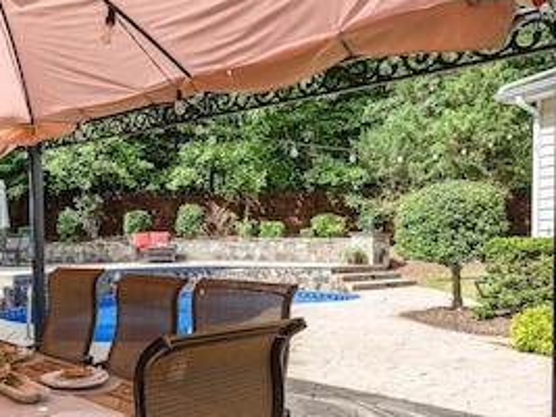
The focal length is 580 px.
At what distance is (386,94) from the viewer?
20340mm

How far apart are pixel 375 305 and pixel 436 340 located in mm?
2921

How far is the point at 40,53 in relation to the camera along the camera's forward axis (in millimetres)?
3808

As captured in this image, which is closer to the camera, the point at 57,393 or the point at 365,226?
the point at 57,393

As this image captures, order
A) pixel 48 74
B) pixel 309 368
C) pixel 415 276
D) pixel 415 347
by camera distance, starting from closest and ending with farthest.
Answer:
pixel 48 74
pixel 309 368
pixel 415 347
pixel 415 276

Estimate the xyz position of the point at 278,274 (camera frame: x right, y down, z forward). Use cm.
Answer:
(-9, 157, 1409)

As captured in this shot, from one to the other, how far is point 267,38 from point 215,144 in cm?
1489

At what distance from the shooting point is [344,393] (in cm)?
557

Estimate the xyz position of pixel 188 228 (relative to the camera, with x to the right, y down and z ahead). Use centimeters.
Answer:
(-280, 61, 1788)

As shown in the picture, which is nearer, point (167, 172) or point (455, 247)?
point (455, 247)

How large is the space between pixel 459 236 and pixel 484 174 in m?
6.36

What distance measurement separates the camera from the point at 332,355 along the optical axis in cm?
707

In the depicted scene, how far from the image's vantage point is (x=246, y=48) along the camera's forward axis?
380 centimetres

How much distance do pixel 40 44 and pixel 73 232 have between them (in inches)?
594

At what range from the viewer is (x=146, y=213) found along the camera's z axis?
60.1 ft

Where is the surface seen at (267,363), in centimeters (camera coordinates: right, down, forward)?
(-4, 46, 174)

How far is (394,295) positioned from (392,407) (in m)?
7.35

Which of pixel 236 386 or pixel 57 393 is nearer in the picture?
pixel 236 386

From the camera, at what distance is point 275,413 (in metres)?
1.82

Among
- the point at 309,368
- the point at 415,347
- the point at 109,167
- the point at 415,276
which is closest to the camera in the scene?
the point at 309,368

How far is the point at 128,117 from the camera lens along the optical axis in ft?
16.4

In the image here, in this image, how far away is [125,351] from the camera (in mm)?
3486

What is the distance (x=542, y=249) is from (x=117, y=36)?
6800mm
